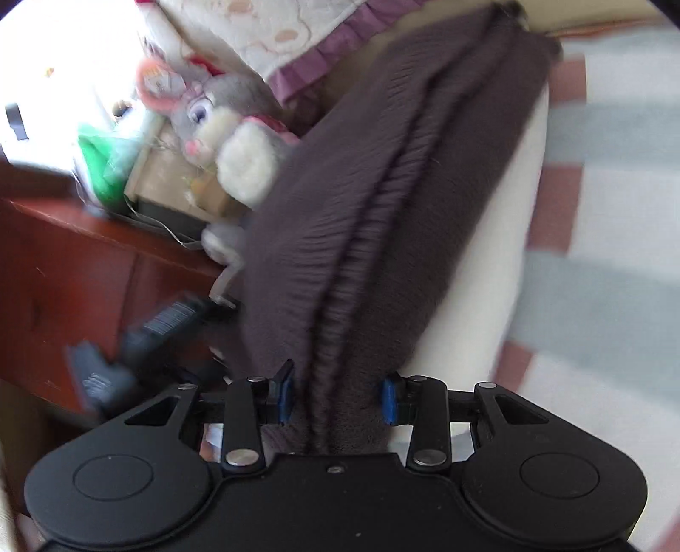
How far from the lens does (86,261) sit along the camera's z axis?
1.418 ft

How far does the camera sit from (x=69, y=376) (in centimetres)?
44.9

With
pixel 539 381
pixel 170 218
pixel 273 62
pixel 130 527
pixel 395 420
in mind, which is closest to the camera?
pixel 130 527

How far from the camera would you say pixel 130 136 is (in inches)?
22.08

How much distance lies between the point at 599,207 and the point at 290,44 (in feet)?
1.51

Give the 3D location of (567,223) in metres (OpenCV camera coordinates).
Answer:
(0.161, -0.050, 0.171)

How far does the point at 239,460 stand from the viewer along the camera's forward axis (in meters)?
0.06

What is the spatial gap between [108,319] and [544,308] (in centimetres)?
63.6

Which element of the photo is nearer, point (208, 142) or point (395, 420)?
point (395, 420)

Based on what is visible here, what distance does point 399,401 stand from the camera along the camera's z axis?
0.10 metres

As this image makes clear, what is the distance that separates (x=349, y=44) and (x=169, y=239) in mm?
560

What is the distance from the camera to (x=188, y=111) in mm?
499

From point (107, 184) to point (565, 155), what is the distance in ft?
2.62

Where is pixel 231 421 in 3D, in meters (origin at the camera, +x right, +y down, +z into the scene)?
(-0.026, 0.031, 0.071)

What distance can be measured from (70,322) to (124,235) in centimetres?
20.4

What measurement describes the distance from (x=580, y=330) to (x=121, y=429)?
21.8cm

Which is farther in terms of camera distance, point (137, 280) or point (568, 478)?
point (137, 280)

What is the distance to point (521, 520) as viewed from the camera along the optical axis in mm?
35

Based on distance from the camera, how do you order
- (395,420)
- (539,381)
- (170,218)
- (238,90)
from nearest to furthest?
(395,420) < (539,381) < (238,90) < (170,218)

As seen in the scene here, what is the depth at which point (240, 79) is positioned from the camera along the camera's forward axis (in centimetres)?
46.5

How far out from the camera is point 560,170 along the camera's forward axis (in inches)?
7.11

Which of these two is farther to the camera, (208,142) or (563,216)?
(208,142)

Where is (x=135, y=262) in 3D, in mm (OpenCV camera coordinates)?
(-354, -59, 476)
